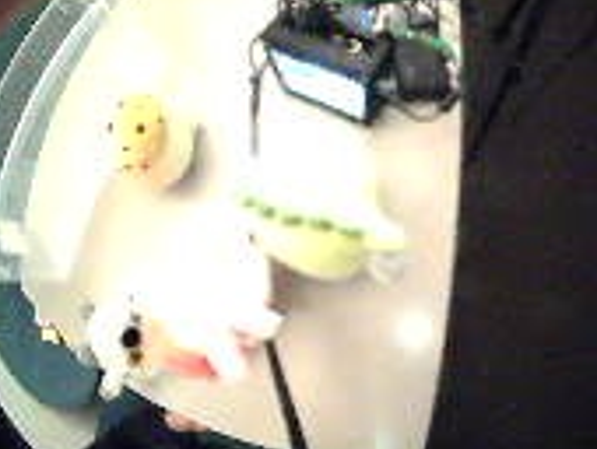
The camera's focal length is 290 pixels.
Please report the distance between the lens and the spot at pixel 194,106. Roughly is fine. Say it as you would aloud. Three hundred seventy millimetres
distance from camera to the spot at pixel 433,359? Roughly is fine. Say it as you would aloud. Two hundred eighty-six millimetres
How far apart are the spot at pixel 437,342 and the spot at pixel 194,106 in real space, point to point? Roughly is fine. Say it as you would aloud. Four hundred twenty-eight millimetres
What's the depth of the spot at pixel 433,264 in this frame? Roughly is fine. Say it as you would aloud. Three hundred one millimetres
